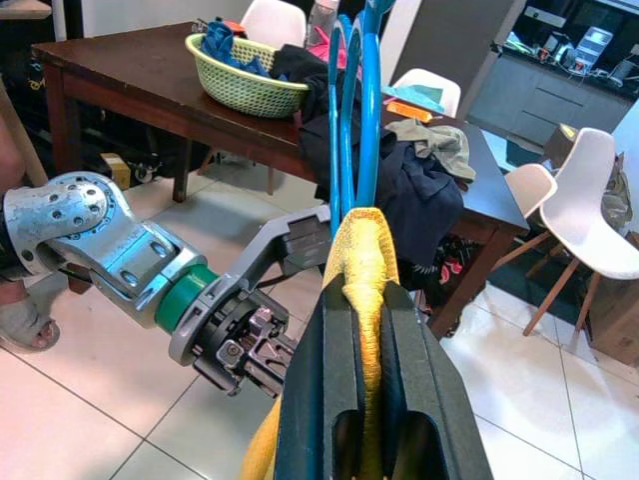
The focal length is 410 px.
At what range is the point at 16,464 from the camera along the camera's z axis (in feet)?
2.516

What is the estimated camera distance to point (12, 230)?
244 millimetres

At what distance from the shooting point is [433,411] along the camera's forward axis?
6.5 centimetres

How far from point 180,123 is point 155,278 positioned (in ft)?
1.882

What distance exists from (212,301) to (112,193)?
102mm

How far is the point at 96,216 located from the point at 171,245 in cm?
4.9

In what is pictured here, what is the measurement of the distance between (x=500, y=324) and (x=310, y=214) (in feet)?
4.491

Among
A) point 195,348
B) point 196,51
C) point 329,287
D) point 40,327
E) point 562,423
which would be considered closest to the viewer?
point 329,287

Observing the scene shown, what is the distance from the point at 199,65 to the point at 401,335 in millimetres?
753

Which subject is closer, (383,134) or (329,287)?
(329,287)

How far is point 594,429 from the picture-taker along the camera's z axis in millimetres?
1163

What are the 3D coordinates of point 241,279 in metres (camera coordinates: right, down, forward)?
(-0.048, 0.028, 0.242)

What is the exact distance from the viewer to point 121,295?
24.7cm

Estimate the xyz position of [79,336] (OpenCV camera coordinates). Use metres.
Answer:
(-0.591, 0.252, 0.977)

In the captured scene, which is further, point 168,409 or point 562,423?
point 562,423

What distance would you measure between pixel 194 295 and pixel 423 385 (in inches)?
7.67

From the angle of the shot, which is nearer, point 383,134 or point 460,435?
point 460,435

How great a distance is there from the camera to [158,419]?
89.0 centimetres

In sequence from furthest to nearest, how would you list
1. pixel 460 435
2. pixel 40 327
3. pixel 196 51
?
pixel 40 327
pixel 196 51
pixel 460 435

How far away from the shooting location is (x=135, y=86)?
728 millimetres

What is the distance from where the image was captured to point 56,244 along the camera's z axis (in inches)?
9.82

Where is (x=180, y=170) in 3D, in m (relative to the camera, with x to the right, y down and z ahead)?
(-0.493, -0.219, 1.407)

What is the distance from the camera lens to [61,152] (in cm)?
82.9
